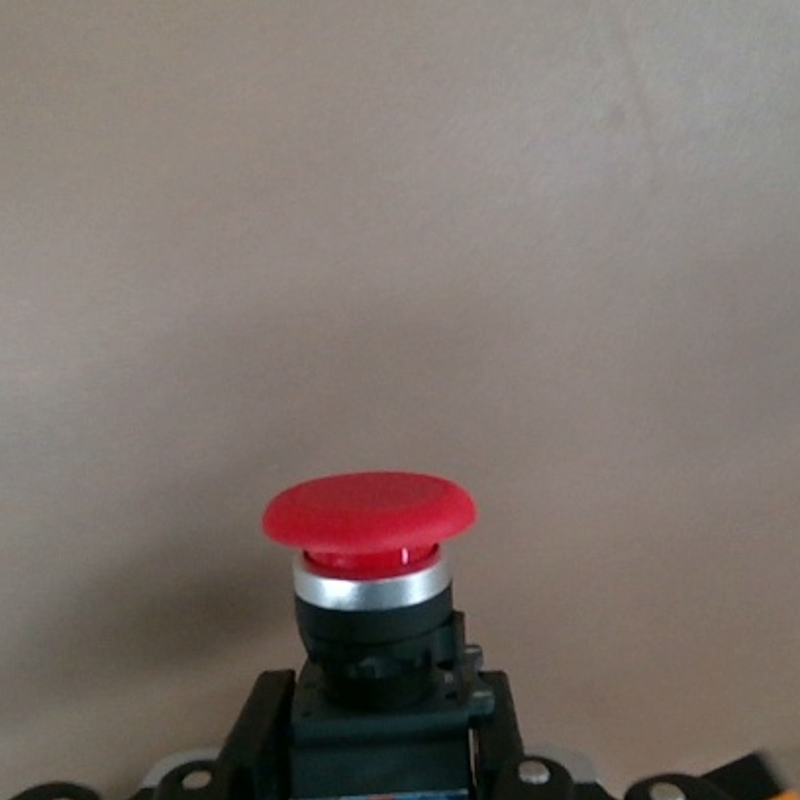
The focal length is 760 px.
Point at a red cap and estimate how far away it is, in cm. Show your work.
Pixel: (373, 524)
Edges: (265, 533), (473, 518)
Size in the image = √((473 - 265)² + (533 - 518)²) = 209 px
True size ≈ 3.7 cm
Distance from the camera = focal length · true size / size in the image = 760 · 3.7 / 209 = 13.5 cm
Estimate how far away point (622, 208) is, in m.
0.321
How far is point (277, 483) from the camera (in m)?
0.352
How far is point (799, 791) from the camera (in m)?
0.393
